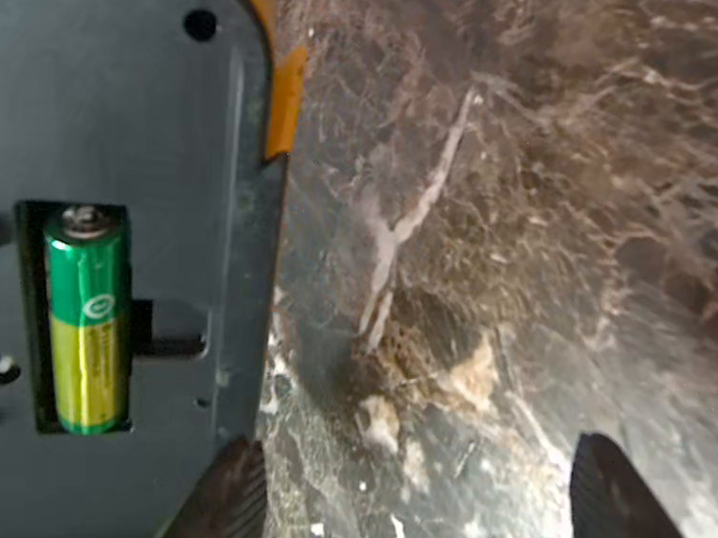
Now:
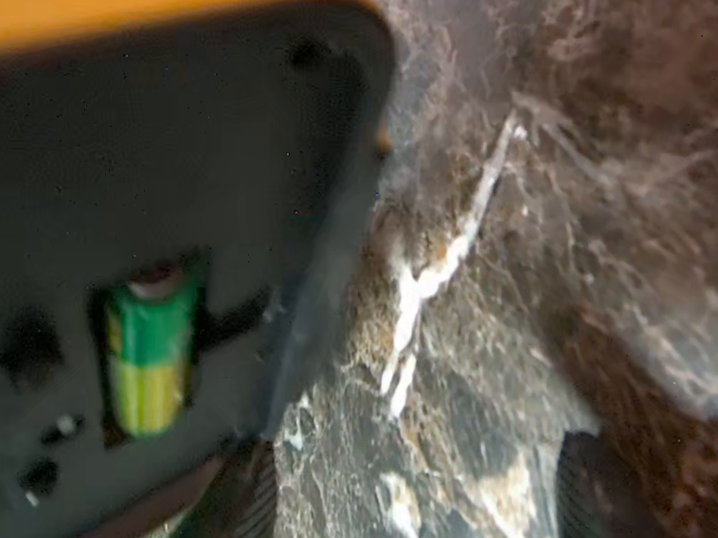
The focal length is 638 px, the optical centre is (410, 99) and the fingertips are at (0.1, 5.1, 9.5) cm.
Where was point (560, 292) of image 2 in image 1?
[512, 207]
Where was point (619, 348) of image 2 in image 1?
[556, 233]
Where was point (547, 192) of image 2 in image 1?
[500, 138]
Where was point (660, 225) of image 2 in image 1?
[581, 143]
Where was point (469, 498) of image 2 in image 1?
[442, 388]
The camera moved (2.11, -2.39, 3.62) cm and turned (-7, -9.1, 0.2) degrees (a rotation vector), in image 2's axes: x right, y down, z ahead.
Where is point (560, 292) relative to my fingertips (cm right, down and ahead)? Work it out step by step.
Same point in image 1: (512, 207)
Lens distortion: small
With the camera's turn undone = (512, 207) rotated by (7, 9.1, -0.2) degrees = (618, 130)
Parallax in y = 130 - 292 = -162 px
Pixels from centre = 130 - 99 = 31 px
Depth = (focal length · move down - pixels from centre · move ahead) / parallax = (638 · (-2.39) - 31 · 3.62) / (-162) = (-1524.82 - 112.22) / (-162) = -1637.04 / (-162) = 10.1 cm
Right of the camera ≈ 2.4 cm
Down from the camera ≈ 2.8 cm
Offset = (right, down, depth) - fingertips = (2.4, 2.8, 10.1) - (0.1, 5.1, 9.5) = (2.3, -2.3, 0.6) cm
If I closed now, would that point be between the fingertips? no
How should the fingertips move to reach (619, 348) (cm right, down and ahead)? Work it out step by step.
Same point in image 1: (556, 233)
Lens distortion: small
With the camera's turn undone = (556, 233) rotated by (7, 9.1, -0.2) degrees = (664, 157)
Parallax in y = 157 - 348 = -191 px
Pixels from centre = 157 - 99 = 58 px
Depth = (focal length · move down - pixels from centre · move ahead) / parallax = (638 · (-2.39) - 58 · 3.62) / (-191) = (-1524.82 - 209.96) / (-191) = -1734.78 / (-191) = 9.1 cm
Right of the camera ≈ 3.0 cm
Down from the camera ≈ 3.3 cm
Offset = (right, down, depth) - fingertips = (3.0, 3.3, 9.1) - (0.1, 5.1, 9.5) = (2.9, -1.8, -0.4) cm
If I closed now, would that point be between the fingertips? no
